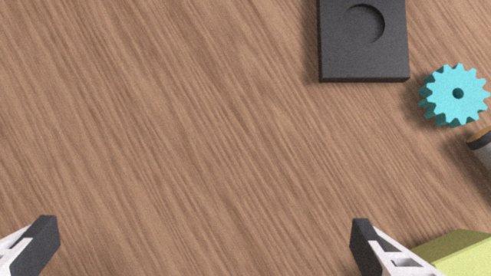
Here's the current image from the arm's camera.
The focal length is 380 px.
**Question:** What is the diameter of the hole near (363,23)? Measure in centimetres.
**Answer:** 2.7 cm

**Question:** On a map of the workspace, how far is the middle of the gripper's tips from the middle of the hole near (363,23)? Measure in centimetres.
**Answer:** 14.6 cm

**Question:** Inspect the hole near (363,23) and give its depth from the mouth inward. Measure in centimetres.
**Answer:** 0.4 cm

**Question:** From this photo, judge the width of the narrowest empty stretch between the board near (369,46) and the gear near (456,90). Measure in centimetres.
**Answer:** 1.0 cm

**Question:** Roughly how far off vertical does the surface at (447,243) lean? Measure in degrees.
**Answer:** 0°

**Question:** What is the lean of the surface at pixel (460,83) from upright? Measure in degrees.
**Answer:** 90°

